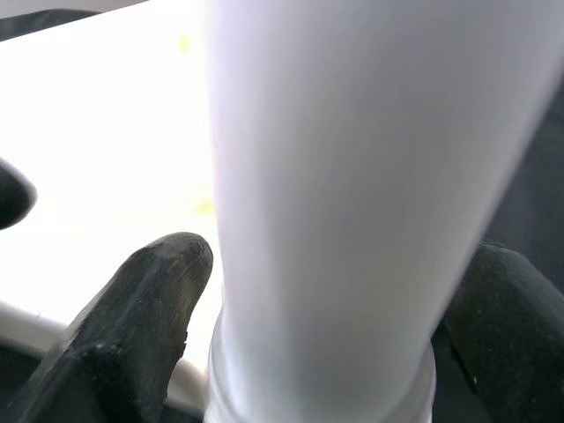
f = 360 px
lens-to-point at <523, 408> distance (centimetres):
6.1
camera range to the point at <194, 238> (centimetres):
8.9
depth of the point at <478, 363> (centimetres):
7.3
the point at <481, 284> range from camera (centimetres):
7.3
